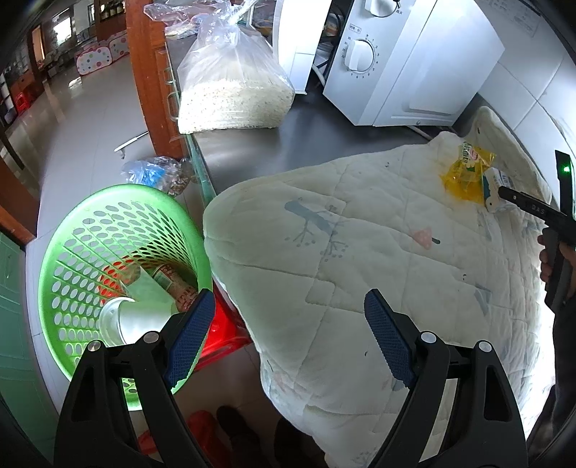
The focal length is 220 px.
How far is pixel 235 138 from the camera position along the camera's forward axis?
208mm

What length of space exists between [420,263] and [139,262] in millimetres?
445

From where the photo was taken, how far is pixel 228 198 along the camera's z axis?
16.4cm

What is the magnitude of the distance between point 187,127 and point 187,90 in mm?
44

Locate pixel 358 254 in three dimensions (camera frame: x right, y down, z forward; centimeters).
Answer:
(5.2, 1.6, 16.4)

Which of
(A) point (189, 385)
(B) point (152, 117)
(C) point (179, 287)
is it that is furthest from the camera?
(B) point (152, 117)

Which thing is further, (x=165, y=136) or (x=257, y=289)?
(x=165, y=136)

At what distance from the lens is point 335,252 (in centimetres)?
16.1

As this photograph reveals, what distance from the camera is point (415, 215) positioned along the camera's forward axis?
197 mm

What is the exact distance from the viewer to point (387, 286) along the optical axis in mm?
157

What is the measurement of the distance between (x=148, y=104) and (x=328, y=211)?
0.977 m

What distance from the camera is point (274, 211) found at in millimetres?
164

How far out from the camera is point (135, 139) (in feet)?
3.542

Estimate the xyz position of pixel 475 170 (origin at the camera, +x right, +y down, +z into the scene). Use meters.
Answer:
(0.233, -0.078, 0.197)

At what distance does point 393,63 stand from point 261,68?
0.133m

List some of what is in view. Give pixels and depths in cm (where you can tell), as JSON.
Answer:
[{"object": "green basket", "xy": [72, 252]}, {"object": "white microwave", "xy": [414, 65], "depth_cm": 15.8}, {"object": "red stool", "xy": [223, 331], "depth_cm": 39.9}, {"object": "carton", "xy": [495, 189]}, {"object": "steel counter", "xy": [288, 144], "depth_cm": 21.4}]

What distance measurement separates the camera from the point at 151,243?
322mm
